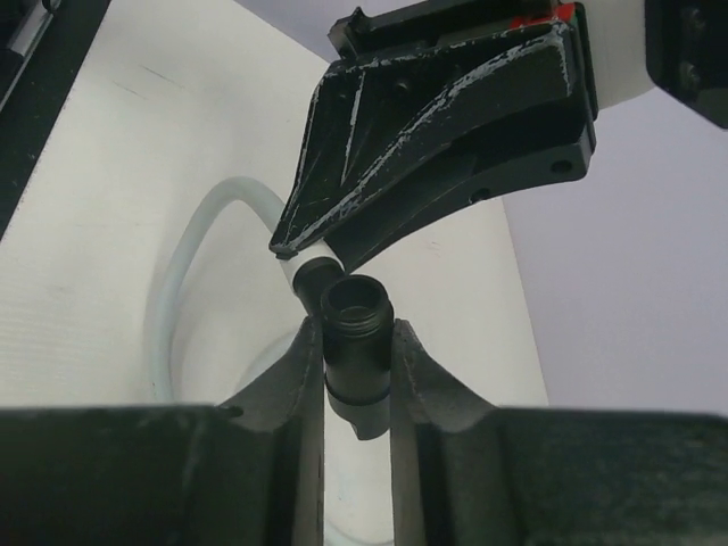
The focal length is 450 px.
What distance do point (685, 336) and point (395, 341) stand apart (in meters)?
0.608

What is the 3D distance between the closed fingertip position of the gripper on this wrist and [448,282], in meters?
0.514

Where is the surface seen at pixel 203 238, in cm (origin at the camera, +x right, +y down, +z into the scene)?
(-15.2, -3.8, 41.6)

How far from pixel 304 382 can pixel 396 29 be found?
0.493 feet

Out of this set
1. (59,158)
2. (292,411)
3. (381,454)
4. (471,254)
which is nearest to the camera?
(292,411)

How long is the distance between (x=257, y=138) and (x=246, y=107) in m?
0.044

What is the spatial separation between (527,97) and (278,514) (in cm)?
14.6

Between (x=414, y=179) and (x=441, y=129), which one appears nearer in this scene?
(x=441, y=129)

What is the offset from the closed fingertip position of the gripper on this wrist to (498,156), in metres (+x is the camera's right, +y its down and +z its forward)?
(0.054, -0.066, 0.025)

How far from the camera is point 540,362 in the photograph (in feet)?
2.383

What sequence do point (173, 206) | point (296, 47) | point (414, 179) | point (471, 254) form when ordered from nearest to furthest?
point (414, 179)
point (173, 206)
point (296, 47)
point (471, 254)

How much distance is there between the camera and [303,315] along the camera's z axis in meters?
0.454

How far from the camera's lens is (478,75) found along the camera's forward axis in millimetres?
146

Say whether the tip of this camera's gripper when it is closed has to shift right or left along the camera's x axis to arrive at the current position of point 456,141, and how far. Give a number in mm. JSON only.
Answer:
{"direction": "right", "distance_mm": 39}

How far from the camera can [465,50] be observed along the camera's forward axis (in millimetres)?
155

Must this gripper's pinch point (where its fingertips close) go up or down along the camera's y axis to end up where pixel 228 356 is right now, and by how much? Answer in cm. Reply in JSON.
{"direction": "down", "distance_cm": 5.0}

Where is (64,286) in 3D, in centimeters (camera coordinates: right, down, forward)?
(-22.3, 0.5, 32.5)

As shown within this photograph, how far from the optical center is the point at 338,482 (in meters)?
0.404

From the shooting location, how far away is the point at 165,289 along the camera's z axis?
1.223 feet

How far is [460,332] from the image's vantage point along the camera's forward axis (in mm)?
614

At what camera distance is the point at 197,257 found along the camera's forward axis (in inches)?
15.95

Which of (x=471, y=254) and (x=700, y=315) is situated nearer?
(x=700, y=315)

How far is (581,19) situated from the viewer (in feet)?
0.480

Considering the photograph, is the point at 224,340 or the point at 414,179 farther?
the point at 224,340

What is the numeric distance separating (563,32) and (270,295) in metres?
0.352

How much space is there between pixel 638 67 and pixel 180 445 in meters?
0.186

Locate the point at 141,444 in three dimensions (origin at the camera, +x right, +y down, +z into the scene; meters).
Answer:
(-0.017, 0.012, 0.033)
